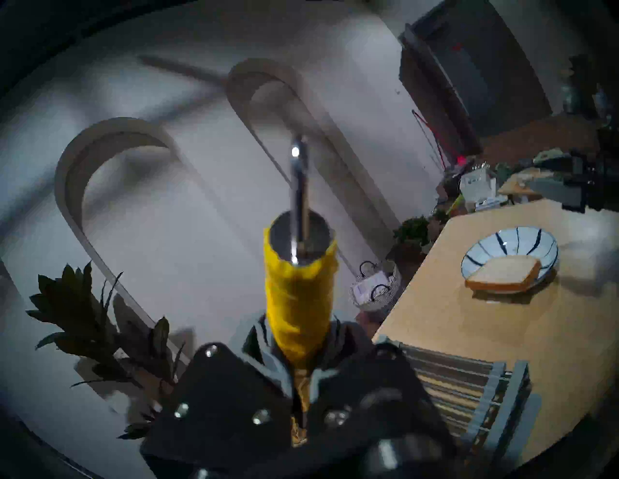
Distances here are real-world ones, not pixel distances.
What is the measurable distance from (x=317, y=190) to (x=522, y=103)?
11.456 feet

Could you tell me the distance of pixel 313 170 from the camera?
2120mm

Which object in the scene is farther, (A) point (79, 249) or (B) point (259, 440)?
(A) point (79, 249)

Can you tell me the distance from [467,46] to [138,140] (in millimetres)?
4312

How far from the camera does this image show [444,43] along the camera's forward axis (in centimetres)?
322.5

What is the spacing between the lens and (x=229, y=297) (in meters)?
1.628

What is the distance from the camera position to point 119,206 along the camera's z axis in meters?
1.368

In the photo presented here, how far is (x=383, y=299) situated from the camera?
1.381 metres

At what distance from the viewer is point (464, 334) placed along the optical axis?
1.299 feet

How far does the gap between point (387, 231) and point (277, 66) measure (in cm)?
190.7

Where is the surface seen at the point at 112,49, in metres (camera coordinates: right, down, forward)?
(-1.355, -1.328, 1.233)

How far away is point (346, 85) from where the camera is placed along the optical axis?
2.216m

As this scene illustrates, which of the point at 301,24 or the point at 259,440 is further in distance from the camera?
the point at 301,24

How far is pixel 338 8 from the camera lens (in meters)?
2.757

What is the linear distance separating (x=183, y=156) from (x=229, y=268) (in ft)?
2.671

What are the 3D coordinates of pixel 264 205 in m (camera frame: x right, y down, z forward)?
(-0.278, -0.226, 1.646)

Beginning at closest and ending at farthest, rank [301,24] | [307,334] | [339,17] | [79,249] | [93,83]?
1. [307,334]
2. [79,249]
3. [93,83]
4. [301,24]
5. [339,17]

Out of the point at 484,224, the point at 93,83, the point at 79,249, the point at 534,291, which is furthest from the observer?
the point at 93,83

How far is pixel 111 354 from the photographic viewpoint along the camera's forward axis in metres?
0.937

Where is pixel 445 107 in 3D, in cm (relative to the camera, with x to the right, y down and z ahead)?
(227.2, -209.8, 340.3)

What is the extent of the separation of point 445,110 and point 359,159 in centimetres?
259.8

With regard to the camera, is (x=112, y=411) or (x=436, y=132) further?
(x=436, y=132)

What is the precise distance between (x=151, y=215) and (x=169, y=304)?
23.40 inches
